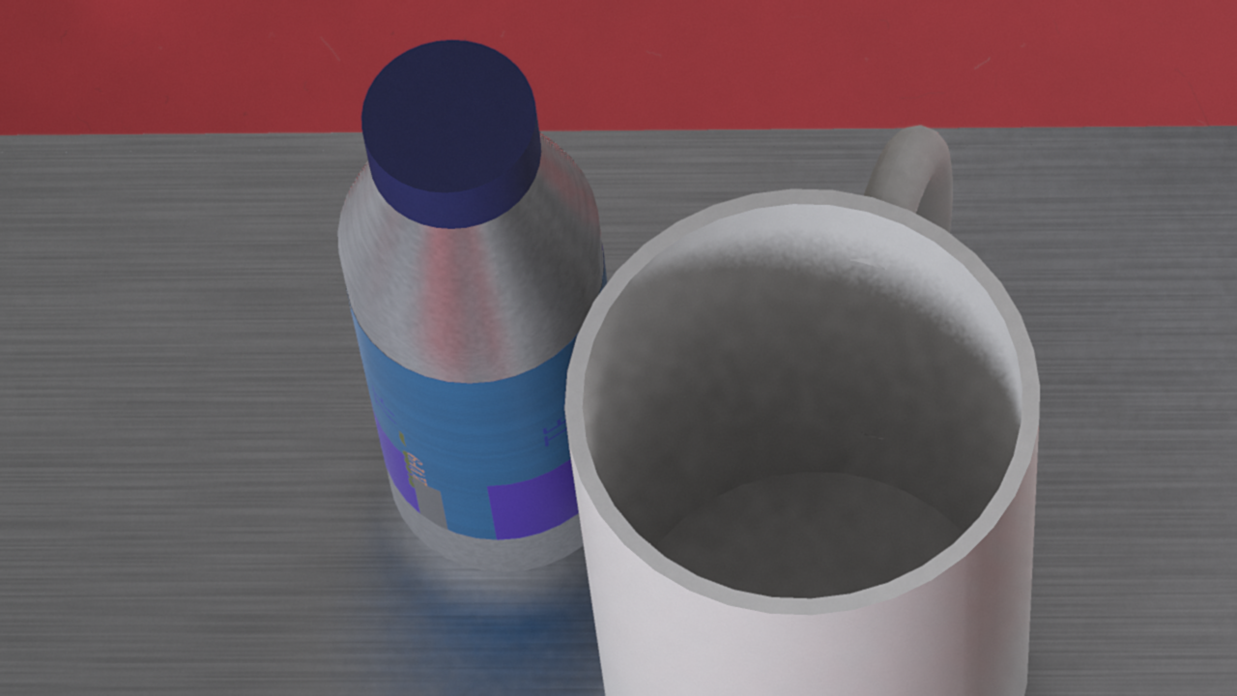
depth to the bottle at pixel x=471, y=303 ... 34.6 inches
depth to the mug at pixel x=810, y=449 ... 37.9 inches
depth to the surface at x=591, y=168 ... 39.8 inches
